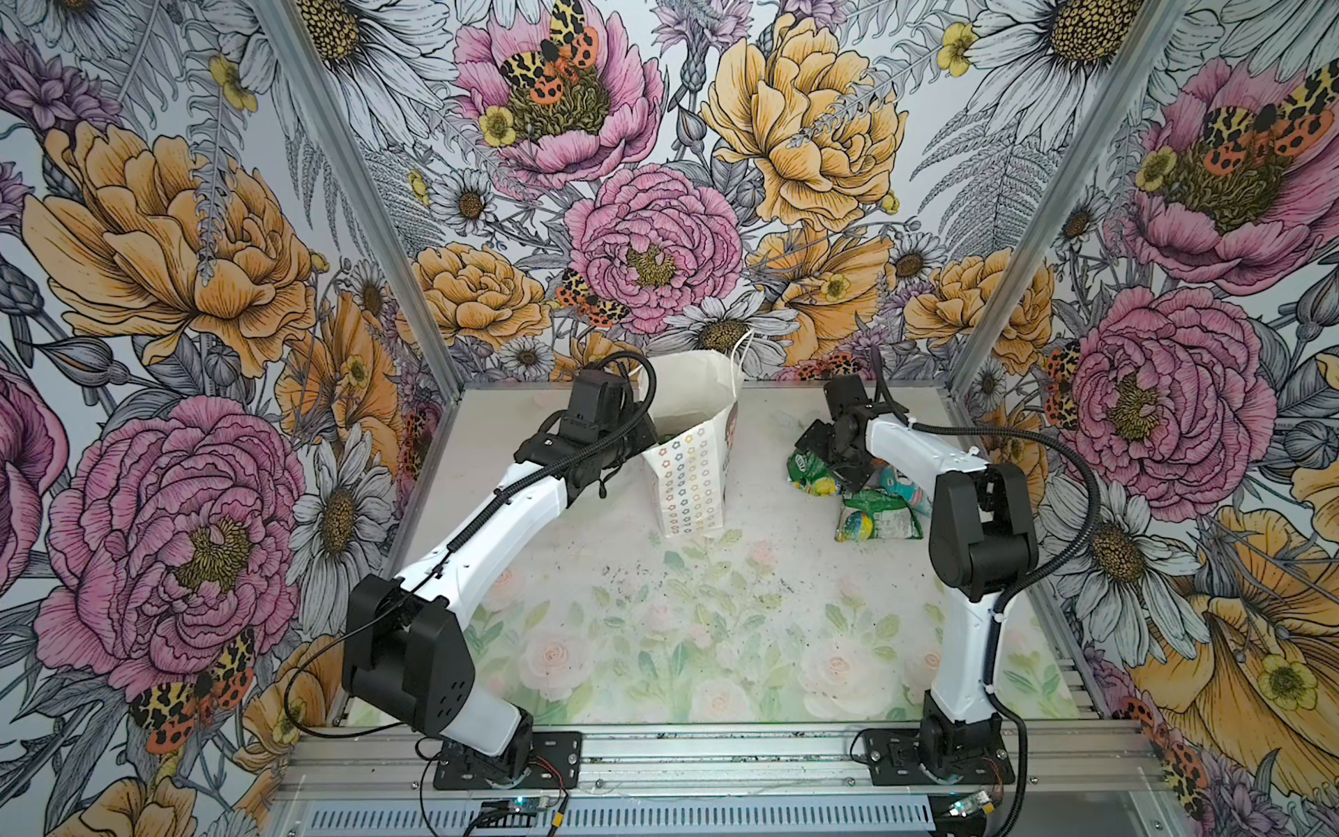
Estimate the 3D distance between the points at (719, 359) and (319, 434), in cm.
64.9
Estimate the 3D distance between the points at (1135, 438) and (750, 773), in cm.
75.1
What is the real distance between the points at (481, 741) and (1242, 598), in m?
0.92
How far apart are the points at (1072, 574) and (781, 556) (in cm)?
50.0
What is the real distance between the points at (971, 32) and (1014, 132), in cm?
18.3
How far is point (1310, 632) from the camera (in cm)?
57.5
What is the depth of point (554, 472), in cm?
56.5
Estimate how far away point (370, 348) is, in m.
0.95
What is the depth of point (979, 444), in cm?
119.2
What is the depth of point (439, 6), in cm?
73.6
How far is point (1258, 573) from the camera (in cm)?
62.8
